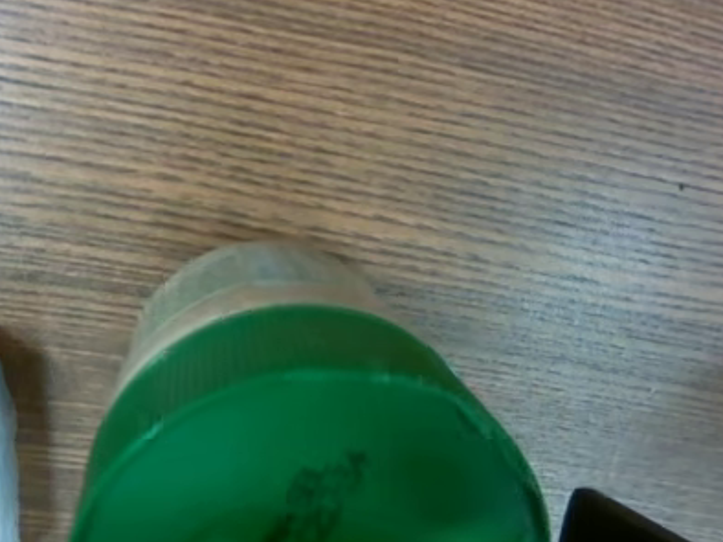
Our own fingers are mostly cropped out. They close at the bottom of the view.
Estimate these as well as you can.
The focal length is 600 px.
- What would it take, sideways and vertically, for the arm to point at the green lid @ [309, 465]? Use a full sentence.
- For a straight-on approach to the green lid @ [309, 465], shift the end effector 0.5 cm right and 2.2 cm up.
